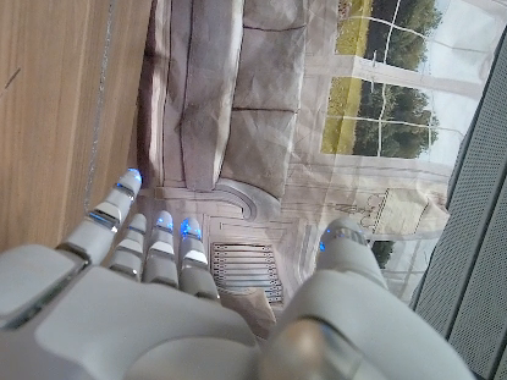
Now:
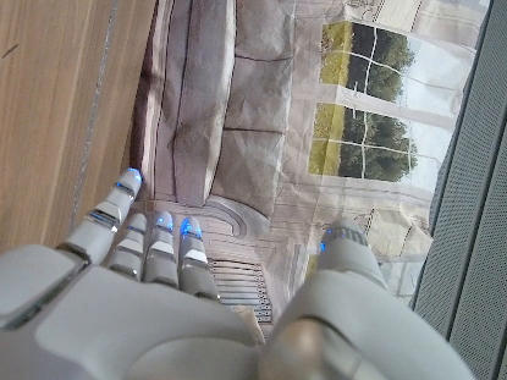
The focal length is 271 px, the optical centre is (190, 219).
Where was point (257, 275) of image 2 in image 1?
[267, 257]
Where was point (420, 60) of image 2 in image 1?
[448, 20]
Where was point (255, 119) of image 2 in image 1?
[266, 97]
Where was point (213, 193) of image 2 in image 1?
[222, 176]
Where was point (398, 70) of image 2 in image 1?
[423, 33]
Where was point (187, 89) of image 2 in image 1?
[193, 67]
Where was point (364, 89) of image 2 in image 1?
[384, 59]
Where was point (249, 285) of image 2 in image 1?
[260, 267]
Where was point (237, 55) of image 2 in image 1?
[246, 26]
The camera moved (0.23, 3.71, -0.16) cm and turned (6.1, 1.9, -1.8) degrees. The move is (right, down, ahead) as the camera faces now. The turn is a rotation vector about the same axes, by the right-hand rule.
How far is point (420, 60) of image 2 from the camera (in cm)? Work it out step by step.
Same point in image 1: (448, 20)
Lens distortion: small, but non-square pixels can throw off triangulation
Depth: about 67.9 cm
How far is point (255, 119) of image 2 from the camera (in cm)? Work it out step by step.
Same point in image 1: (266, 97)
Lens distortion: small, but non-square pixels can throw off triangulation
Depth: about 64.4 cm
